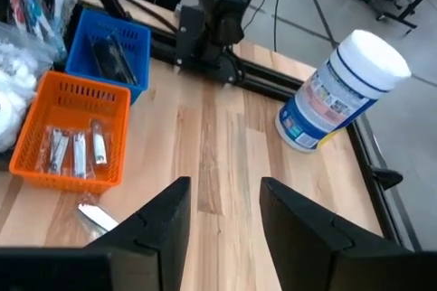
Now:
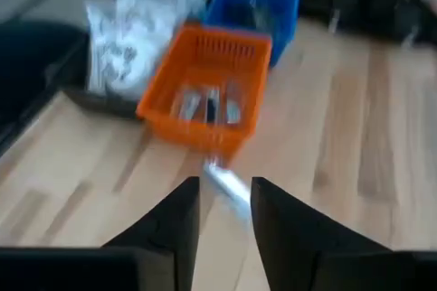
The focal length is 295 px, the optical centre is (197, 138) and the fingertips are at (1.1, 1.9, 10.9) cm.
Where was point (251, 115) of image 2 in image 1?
[118, 161]
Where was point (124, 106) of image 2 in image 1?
out of view
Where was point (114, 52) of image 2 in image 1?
out of view
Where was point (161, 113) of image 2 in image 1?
[32, 167]
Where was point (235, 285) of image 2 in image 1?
out of view
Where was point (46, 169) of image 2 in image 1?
out of view
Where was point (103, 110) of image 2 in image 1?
out of view
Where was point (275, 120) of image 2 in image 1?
[136, 154]
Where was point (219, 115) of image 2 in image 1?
[87, 157]
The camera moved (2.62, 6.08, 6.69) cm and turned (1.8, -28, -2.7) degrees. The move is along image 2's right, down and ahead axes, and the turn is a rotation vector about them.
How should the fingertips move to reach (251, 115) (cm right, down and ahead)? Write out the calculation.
In image 1: (118, 161)
Lens distortion: small
Corrected for the turn = (118, 161) rotated by (-1.8, 28, 2.7) degrees = (264, 170)
Shift in y = 170 - 115 = 55 px
Pixels from centre = 170 - 138 = 32 px
Depth = (focal length * move down - pixels from centre * move ahead) / shift = (295 * 6.08 - 32 * 6.69) / 55 = (1793.6 - 214.08) / 55 = 1579.52 / 55 = 28.7 cm
Right of the camera = (x - centre x) * depth / focal length = (251 - 197) * 28.7 / 295 = 5.3 cm
Down from the camera = (y - centre y) * depth / focal length = (115 - 138) * 28.7 / 295 = -2.2 cm
From the fingertips = (right, down, depth) - fingertips = (5.3, -2.2, 28.7) - (1.1, 1.9, 10.9) = (4.2, -4.1, 17.8) cm
Between the fingers? no
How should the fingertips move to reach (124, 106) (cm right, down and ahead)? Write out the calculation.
In image 1: out of view, so can't triangulate
Depth by eye ≈ 31.6 cm
Right of the camera = (x - centre x) * depth / focal length = (124 - 197) * 31.6 / 295 = -7.8 cm
Down from the camera = (y - centre y) * depth / focal length = (106 - 138) * 31.6 / 295 = -3.4 cm
From the fingertips = (right, down, depth) - fingertips = (-7.8, -3.4, 31.6) - (1.1, 1.9, 10.9) = (-8.9, -5.3, 20.7) cm
Between the fingers? no
